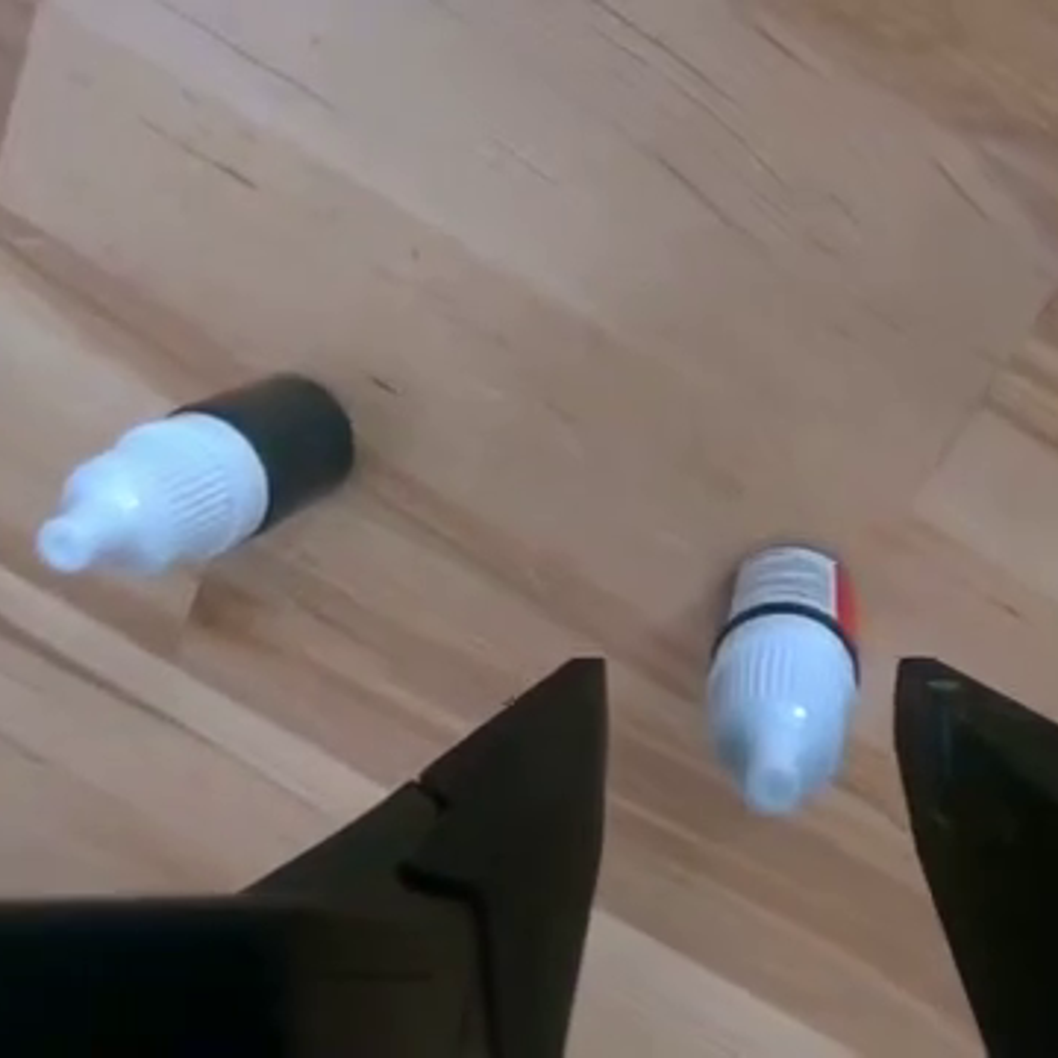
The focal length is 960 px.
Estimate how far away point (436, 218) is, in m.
0.129
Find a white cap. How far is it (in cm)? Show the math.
Position in the image: (168, 498)
Edges: (39, 532), (261, 466)
Apparent size = √((261 − 39)² + (532 − 466)²) = 232 px
Actual size ≈ 2.5 cm
Distance = focal length × actual size / apparent size = 960 × 2.5 / 232 = 10.3 cm
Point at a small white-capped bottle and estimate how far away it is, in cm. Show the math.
Position in the image: (783, 674)
Edges: (709, 680), (856, 680)
Apparent size = 856 − 709 = 147 px
Actual size ≈ 1.7 cm
Distance = focal length × actual size / apparent size = 960 × 1.7 / 147 = 11.1 cm
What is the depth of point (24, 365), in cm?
14.6
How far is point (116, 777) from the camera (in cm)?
17.0
